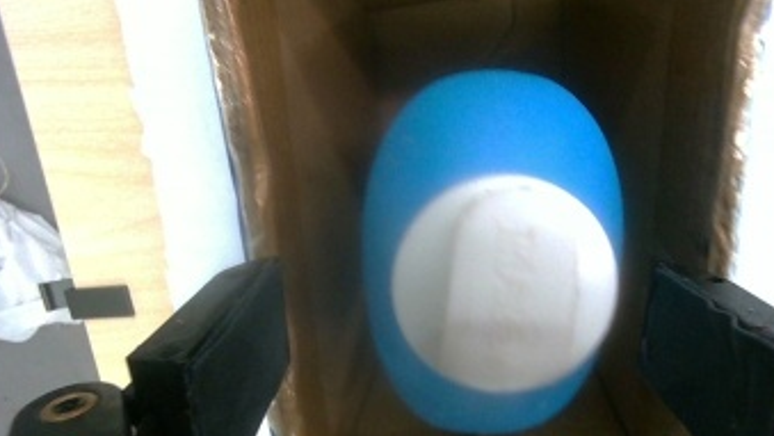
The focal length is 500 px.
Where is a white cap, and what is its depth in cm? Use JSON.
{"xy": [505, 272], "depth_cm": 7.5}
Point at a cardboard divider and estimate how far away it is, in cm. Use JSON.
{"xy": [323, 60], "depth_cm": 15.3}
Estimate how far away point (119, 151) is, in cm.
29.2
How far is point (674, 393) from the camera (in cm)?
8.5
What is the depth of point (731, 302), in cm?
7.6
